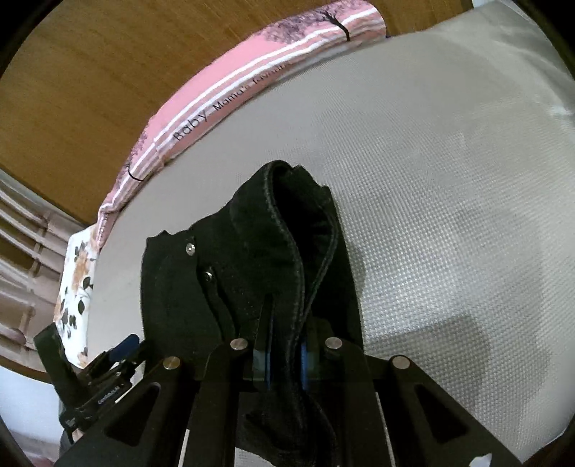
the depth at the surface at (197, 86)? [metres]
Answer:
Approx. 0.34 metres
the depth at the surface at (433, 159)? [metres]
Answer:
Approx. 0.15 metres
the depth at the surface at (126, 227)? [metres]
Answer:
Approx. 0.50 metres
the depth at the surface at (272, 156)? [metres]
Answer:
Approx. 0.26 metres
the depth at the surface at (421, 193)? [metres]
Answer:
Approx. 0.15 metres
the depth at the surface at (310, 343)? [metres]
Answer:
Approx. 0.08 metres
